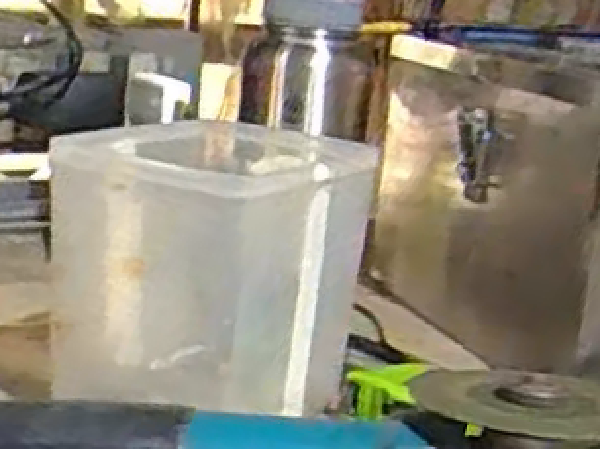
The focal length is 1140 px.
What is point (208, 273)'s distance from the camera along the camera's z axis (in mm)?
644

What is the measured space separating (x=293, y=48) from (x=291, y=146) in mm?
104

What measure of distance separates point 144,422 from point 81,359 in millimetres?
164

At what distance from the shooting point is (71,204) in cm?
57.0

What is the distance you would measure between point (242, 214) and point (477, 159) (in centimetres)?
24.9

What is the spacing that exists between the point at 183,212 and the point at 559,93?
0.269 meters

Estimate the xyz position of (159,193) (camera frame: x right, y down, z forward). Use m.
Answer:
(-0.077, -0.017, 0.629)

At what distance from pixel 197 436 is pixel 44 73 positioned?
1.590 feet

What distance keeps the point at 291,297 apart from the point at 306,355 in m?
0.039

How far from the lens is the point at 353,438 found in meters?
0.462

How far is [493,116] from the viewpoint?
0.787 m

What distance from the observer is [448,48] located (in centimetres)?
86.2

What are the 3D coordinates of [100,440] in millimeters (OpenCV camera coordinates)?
(-81, 88, 463)

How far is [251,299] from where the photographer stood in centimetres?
64.3

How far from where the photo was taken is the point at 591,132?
675 millimetres

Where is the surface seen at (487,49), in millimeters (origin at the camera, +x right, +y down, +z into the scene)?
(135, -126, 828)

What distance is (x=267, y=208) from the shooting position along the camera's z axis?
0.616 meters

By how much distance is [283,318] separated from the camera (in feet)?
2.109
